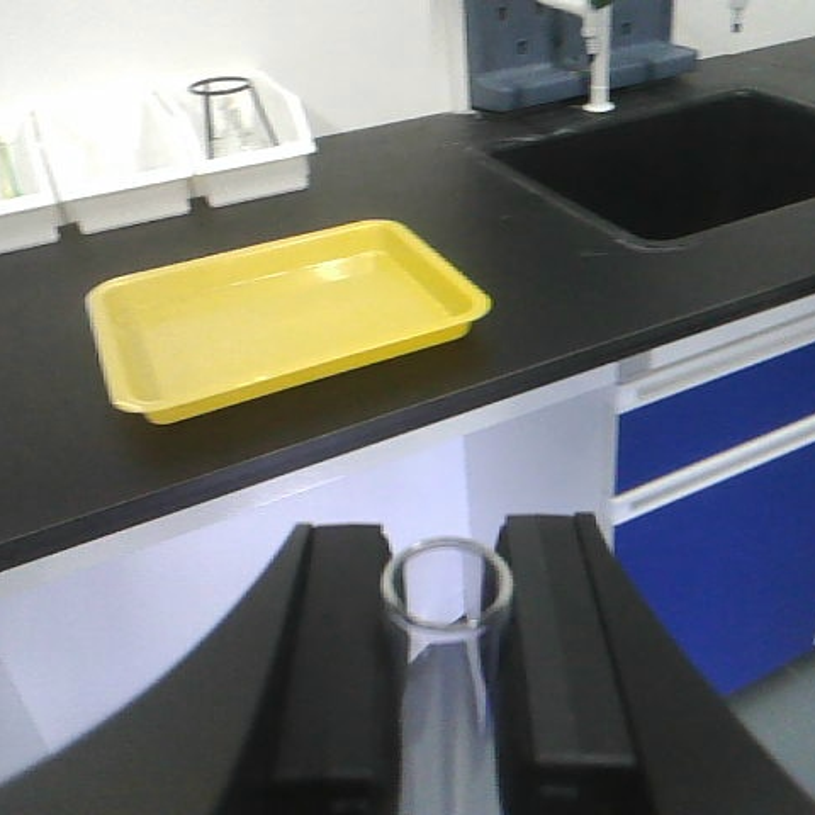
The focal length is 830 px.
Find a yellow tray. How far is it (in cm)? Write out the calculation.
Location: (204, 335)
Edge pixels: (100, 361), (457, 271)
Size in pixels = √((457 − 100)² + (361 − 271)²) = 368 px
Actual size ≈ 33.4 cm
Depth = focal length × actual size / size in pixels = 830 × 33.4 / 368 = 75.3 cm
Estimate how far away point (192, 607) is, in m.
1.21
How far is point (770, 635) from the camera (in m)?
1.19
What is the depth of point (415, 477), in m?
1.17
